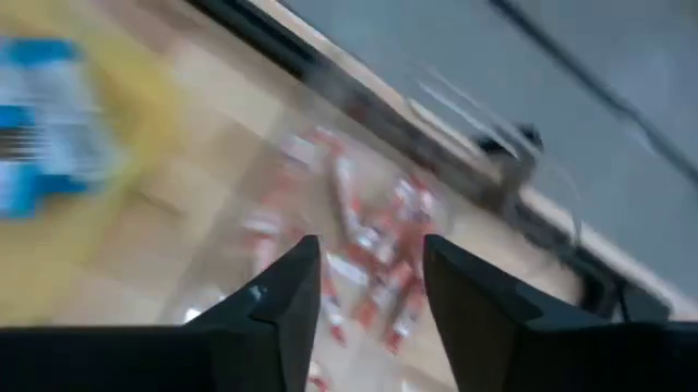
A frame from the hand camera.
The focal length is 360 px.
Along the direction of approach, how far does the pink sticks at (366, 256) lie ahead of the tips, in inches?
5.3
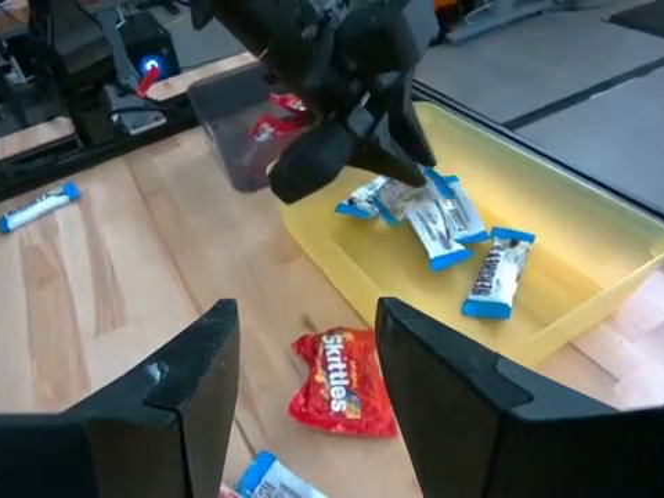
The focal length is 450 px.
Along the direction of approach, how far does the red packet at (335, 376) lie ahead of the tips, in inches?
6.3
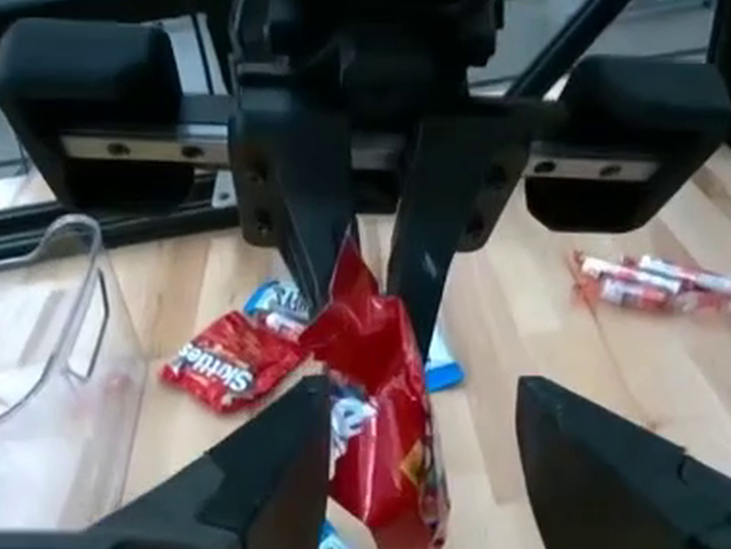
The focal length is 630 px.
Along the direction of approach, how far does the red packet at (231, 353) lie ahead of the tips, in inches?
10.7
